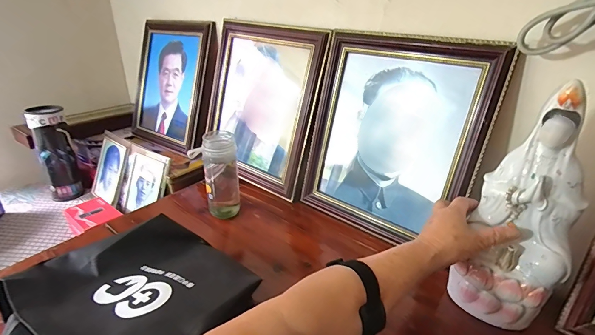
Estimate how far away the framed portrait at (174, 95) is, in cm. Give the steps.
Opposite edges: (185, 21), (168, 148)
True size ≈ 38.2 cm
Size in the image = √((185 − 168)² + (148 − 21)²) = 128 px
Focal length ≈ 320 px
Depth = focal length × true size / size in the image = 320 × 38.2 / 128 = 95.5 cm
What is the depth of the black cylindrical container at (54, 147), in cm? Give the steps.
Opposite edges: (42, 105), (67, 200)
True size ≈ 29.3 cm
Size in the image = √((67 − 42)² + (200 − 105)²) = 98 px
Depth = focal length × true size / size in the image = 320 × 29.3 / 98 = 95.7 cm
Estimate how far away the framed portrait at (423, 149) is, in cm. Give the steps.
Opposite edges: (426, 35), (386, 241)
True size ≈ 38.6 cm
Size in the image = √((426 − 386)² + (241 − 35)²) = 210 px
Depth = focal length × true size / size in the image = 320 × 38.6 / 210 = 58.8 cm
